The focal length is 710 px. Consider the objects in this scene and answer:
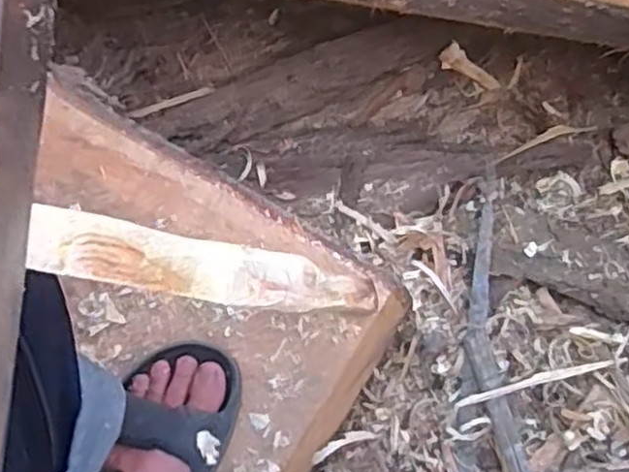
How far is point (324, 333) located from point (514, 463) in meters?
0.277

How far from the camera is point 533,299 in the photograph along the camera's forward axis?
31.52 inches

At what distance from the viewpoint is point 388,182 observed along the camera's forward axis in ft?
2.774

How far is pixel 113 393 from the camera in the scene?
20.83 inches

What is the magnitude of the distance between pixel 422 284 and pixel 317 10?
0.443 m

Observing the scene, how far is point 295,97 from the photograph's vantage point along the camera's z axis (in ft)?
3.033

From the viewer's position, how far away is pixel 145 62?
104.4 cm

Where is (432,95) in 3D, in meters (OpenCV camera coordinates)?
(0.156, -0.185, 0.911)

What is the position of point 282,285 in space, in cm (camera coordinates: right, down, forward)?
(-2.0, 3.3, 48.3)

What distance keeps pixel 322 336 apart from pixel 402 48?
448mm

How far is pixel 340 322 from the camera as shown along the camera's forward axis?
0.638m

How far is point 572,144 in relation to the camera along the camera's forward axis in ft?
2.749

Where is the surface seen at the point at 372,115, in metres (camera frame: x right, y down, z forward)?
(0.077, -0.158, 0.917)

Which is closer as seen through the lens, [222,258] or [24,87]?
[24,87]

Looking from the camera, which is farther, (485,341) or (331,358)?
(485,341)

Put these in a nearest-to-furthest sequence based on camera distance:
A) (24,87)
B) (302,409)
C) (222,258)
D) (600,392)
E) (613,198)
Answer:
1. (24,87)
2. (222,258)
3. (302,409)
4. (600,392)
5. (613,198)

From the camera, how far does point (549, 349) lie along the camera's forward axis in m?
0.775

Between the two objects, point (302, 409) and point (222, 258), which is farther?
point (302, 409)

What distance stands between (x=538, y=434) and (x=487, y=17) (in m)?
0.449

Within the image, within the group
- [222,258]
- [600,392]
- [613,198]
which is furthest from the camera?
[613,198]

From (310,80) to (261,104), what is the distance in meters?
0.071

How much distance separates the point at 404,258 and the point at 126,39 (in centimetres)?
55.0

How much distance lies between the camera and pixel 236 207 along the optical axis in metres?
0.676
